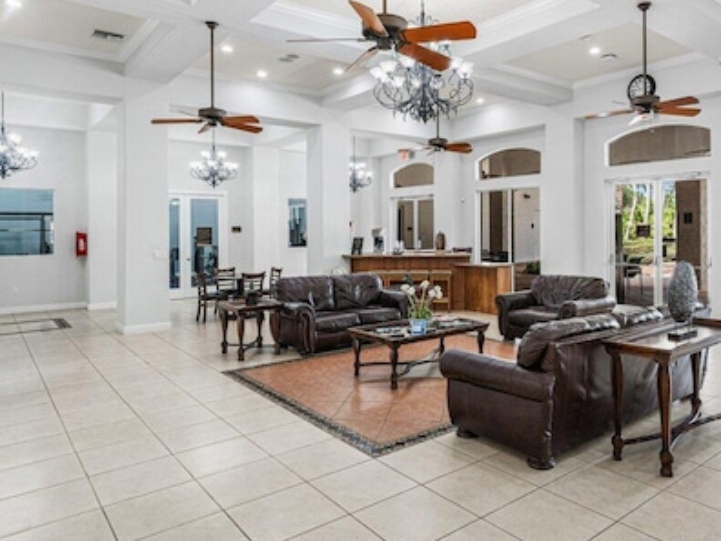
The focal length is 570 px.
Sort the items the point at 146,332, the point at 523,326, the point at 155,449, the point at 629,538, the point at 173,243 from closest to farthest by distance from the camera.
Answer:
the point at 629,538 < the point at 155,449 < the point at 523,326 < the point at 146,332 < the point at 173,243

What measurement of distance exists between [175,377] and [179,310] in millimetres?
5324

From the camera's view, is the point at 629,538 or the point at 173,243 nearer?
the point at 629,538

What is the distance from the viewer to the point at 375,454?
12.3ft

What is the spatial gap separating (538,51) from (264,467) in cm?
597

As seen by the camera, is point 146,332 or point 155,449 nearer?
point 155,449

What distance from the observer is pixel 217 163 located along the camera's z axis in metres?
11.6

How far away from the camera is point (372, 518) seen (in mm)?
2949

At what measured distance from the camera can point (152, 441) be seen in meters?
4.23

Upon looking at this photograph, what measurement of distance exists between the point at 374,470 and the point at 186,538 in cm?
107

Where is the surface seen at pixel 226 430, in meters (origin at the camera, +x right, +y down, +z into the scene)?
(-0.93, 1.14, 4.35)

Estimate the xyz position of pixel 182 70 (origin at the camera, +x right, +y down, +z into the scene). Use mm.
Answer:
(-2298, -2661, 7797)

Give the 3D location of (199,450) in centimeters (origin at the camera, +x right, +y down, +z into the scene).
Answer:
(-103, 117, 401)

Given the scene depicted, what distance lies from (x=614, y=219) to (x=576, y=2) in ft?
15.2

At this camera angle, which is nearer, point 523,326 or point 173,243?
point 523,326

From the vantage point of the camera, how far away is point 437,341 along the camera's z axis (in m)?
7.00

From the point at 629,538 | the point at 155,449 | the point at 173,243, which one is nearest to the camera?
the point at 629,538

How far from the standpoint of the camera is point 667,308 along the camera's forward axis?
398 centimetres

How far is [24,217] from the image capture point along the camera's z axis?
37.1 ft

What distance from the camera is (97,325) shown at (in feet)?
31.2

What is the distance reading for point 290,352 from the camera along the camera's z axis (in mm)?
6978

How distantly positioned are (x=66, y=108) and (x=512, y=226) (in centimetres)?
868

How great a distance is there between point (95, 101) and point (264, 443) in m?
6.36
